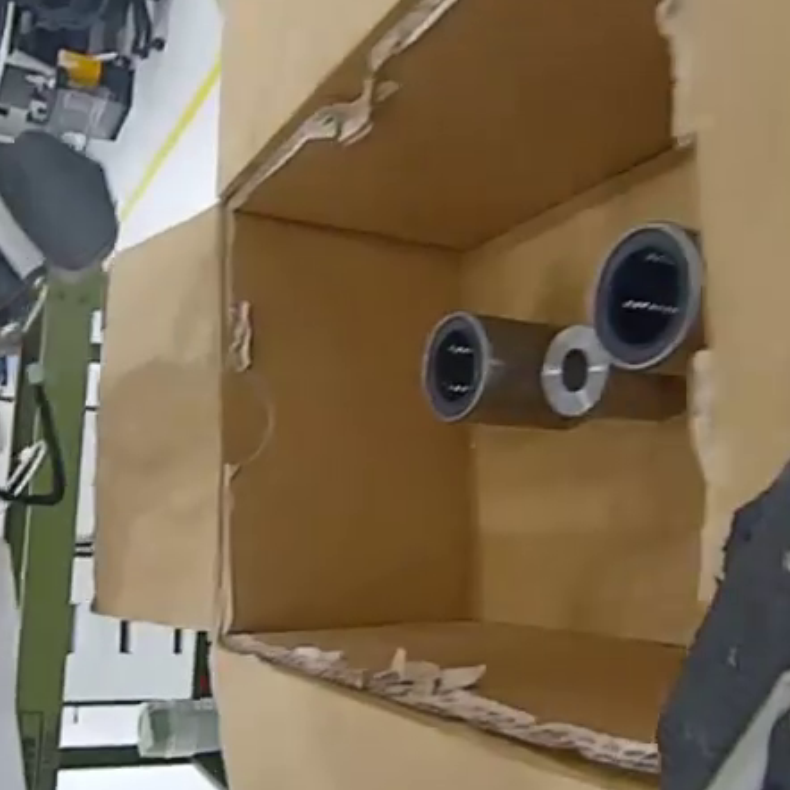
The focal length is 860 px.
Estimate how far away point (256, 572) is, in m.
0.447
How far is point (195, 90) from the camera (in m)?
3.181
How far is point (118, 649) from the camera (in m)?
2.020
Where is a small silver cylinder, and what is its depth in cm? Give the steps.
Location: (479, 370)
Edge pixels: (492, 424), (501, 317)
Span in pixels = sqrt((501 - 492)**2 + (424 - 317)**2) = 107 px
Real span ~ 5.0 cm
Depth = focal length * real span / span in pixels = 860 * 5.0 / 107 = 40.2 cm
